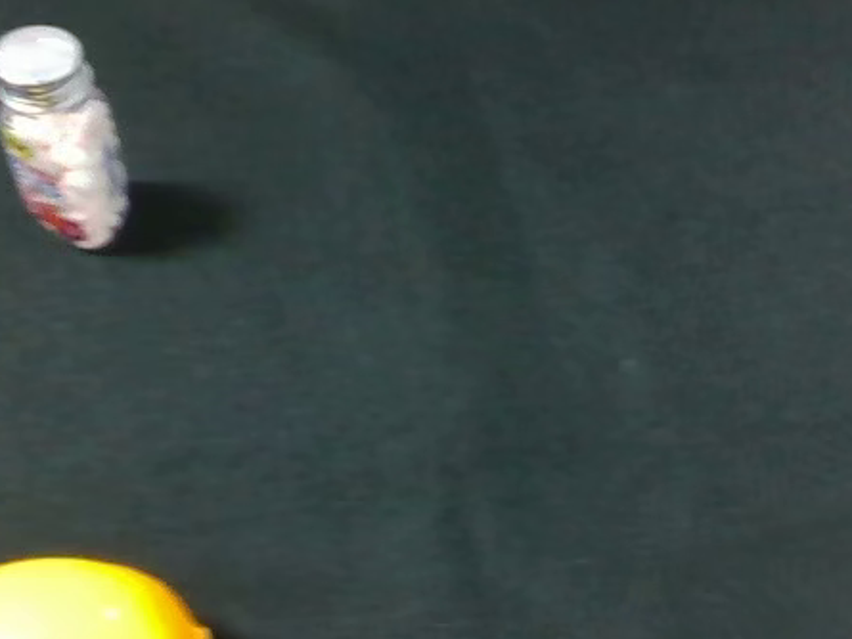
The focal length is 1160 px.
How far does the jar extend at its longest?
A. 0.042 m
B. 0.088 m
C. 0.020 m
B
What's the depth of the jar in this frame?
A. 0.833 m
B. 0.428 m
B
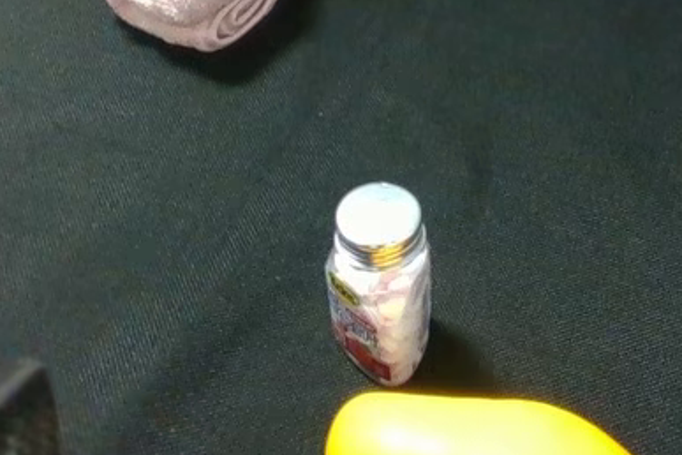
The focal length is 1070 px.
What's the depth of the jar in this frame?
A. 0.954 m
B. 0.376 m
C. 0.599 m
B
